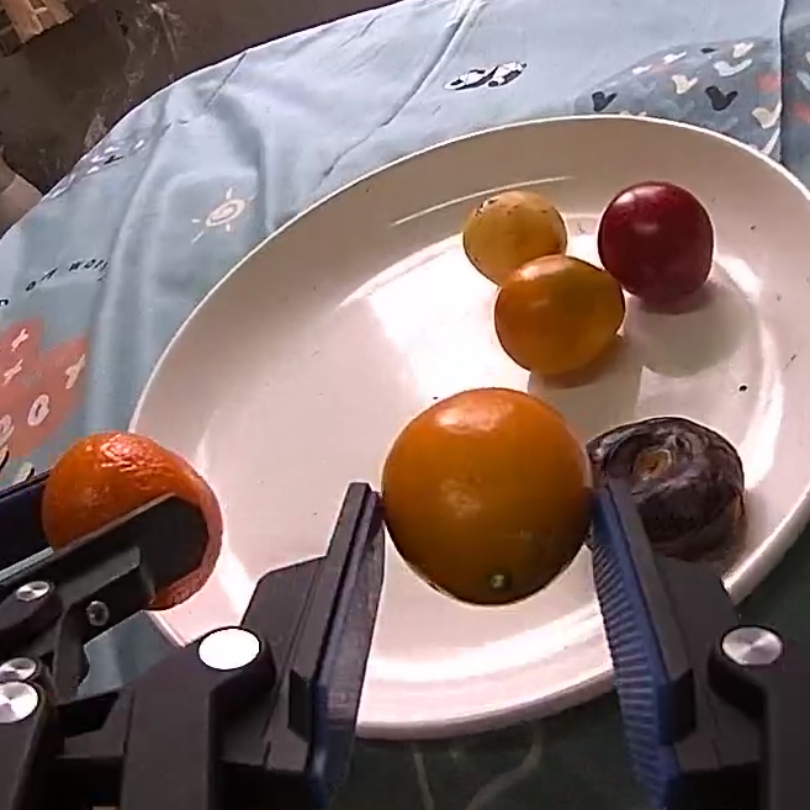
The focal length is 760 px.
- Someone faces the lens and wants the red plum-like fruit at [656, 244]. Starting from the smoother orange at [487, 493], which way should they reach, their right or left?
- left
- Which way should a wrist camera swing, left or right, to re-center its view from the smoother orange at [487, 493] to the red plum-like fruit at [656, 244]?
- right
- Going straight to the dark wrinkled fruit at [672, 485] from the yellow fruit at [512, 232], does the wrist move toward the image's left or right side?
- right
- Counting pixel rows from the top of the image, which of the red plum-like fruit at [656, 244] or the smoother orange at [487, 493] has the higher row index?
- the smoother orange
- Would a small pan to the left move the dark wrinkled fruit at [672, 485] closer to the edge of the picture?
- yes
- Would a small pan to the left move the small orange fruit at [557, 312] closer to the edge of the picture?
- yes
